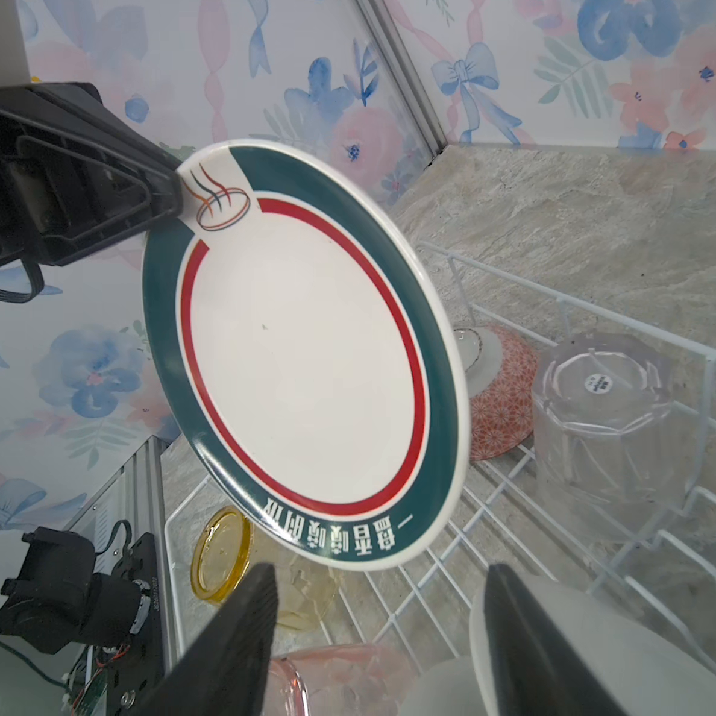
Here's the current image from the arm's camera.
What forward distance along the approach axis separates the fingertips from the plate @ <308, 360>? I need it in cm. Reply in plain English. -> The forward offset of the plate @ <308, 360> from the gripper's fingertips along the gripper's pointing direction is 8.6 cm.
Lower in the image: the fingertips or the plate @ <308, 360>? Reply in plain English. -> The fingertips are lower in the image.
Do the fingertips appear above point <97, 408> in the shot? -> No.
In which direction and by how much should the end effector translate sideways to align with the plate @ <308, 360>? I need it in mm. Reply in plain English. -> To be in line with the plate @ <308, 360>, the fingertips should slide 27 mm left.
